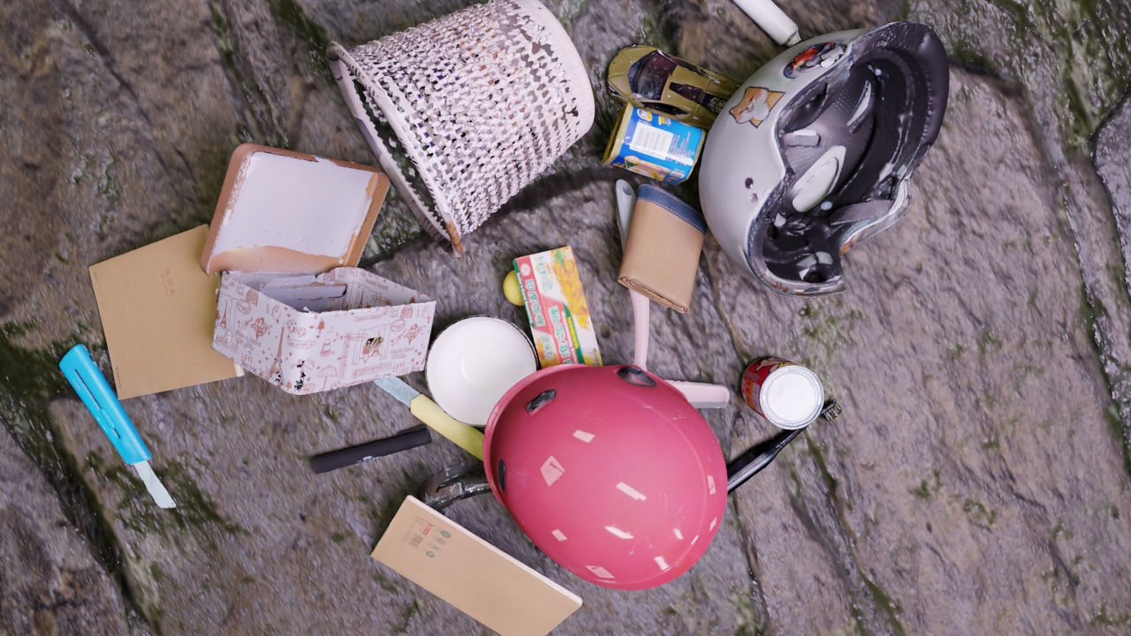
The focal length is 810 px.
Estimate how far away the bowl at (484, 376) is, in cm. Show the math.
Edge pixels: (514, 324), (438, 405)
Real size ≈ 11.8 cm
Apparent size = √((514 - 438)² + (405 - 324)²) = 111 px
Depth = focal length × real size / apparent size = 810 × 11.8 / 111 = 86.1 cm
